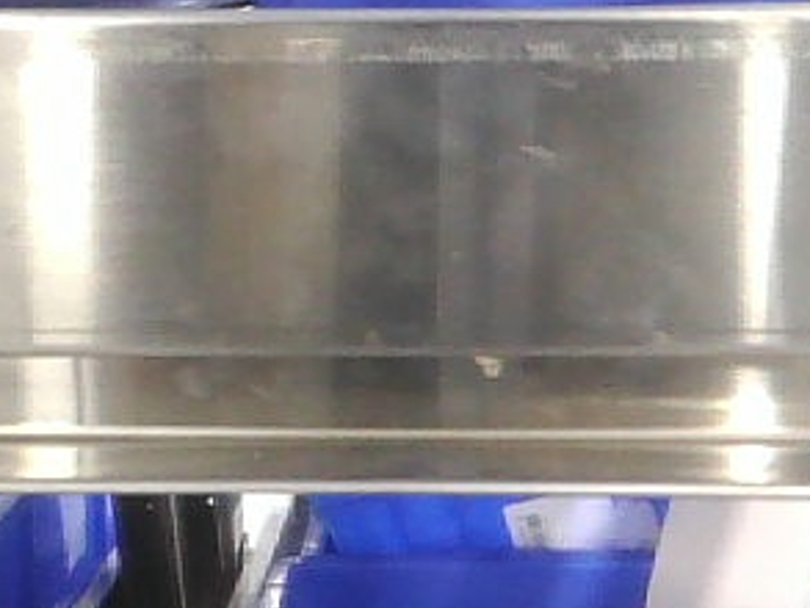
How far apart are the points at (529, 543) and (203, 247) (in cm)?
68.2
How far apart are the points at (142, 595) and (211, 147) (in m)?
1.061
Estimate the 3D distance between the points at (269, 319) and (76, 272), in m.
0.040
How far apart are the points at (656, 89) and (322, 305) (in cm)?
8.0
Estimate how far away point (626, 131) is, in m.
0.267
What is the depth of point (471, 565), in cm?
89.4
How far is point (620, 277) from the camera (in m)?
0.274
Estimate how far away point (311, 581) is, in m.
0.898
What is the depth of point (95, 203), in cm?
27.4
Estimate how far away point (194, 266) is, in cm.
27.7
